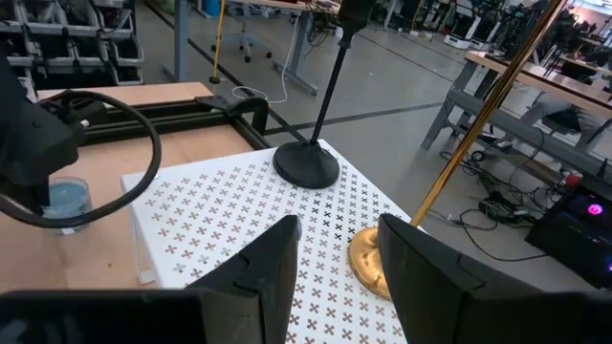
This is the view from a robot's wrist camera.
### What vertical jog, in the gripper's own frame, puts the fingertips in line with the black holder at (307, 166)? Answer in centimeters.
4.2cm down

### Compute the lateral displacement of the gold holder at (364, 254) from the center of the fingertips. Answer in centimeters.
3.2cm right

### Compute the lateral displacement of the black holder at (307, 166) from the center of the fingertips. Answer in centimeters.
1.1cm left

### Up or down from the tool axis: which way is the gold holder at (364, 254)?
Down

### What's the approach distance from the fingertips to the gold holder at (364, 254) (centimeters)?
About 10.2cm

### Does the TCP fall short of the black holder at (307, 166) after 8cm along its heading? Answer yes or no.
Yes

